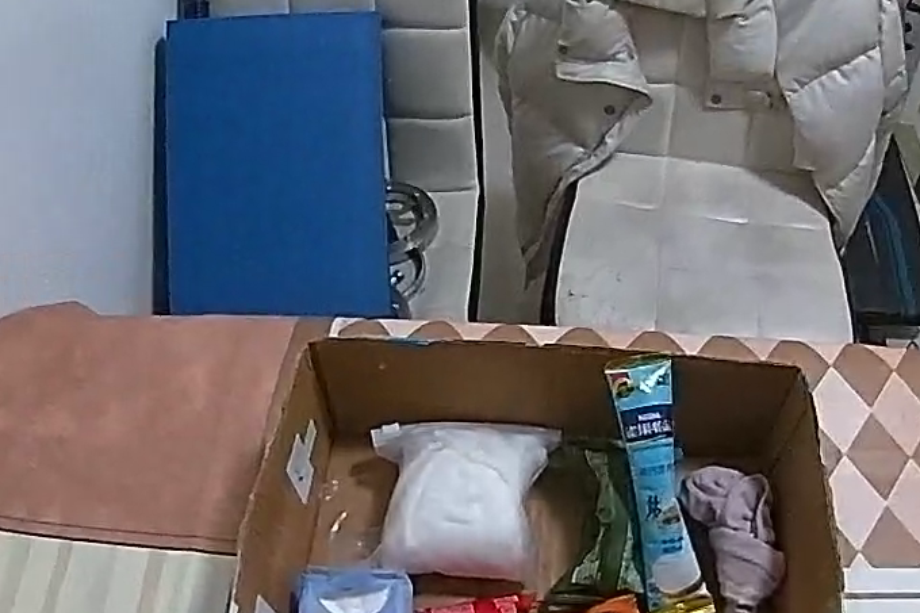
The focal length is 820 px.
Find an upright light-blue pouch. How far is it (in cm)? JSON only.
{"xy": [655, 490], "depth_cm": 49.4}
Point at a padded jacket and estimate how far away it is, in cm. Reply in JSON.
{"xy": [697, 61], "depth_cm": 109.8}
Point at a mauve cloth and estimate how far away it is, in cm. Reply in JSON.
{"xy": [736, 531], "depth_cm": 50.6}
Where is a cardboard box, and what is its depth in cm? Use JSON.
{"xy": [290, 544], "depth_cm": 50.0}
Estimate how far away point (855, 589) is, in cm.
53.6
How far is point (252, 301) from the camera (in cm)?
98.0
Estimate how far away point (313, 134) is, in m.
0.96
